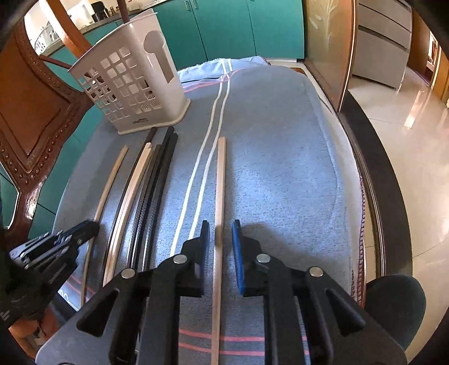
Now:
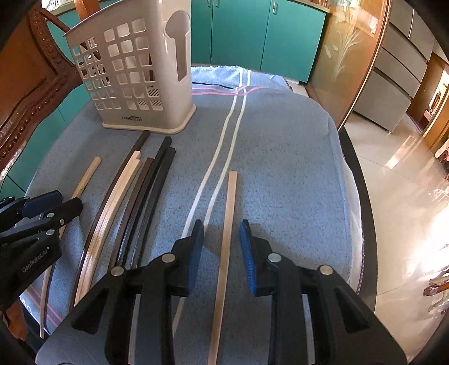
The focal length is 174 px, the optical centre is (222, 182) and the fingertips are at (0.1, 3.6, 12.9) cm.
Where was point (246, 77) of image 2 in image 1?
[228, 65]
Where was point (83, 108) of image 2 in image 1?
[99, 124]
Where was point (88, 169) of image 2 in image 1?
[113, 168]
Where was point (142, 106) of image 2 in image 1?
[146, 109]
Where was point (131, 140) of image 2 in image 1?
[143, 137]
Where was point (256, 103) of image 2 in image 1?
[237, 84]
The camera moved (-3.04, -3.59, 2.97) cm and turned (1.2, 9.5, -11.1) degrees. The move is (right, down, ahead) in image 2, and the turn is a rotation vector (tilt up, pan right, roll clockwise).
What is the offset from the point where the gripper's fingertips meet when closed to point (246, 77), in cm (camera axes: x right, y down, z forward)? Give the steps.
Same point in image 1: (228, 65)
Lens distortion: too large to triangulate
Depth ≈ 23.2 cm
Right of the camera ≈ 3.8 cm
Down from the camera ≈ -16.2 cm
Offset = (right, down, depth) − fingertips = (3.8, -16.2, 23.2) − (0.1, 3.6, 12.9) = (3.7, -19.8, 10.3) cm
Between the fingers? no
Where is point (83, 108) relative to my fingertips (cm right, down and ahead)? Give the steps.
Same point in image 1: (99, 124)
Lens distortion: too large to triangulate
Depth ≈ 18.3 cm
Right of the camera ≈ -21.4 cm
Down from the camera ≈ -11.4 cm
Offset = (right, down, depth) − fingertips = (-21.4, -11.4, 18.3) − (0.1, 3.6, 12.9) = (-21.5, -15.0, 5.4) cm
Between the fingers? no
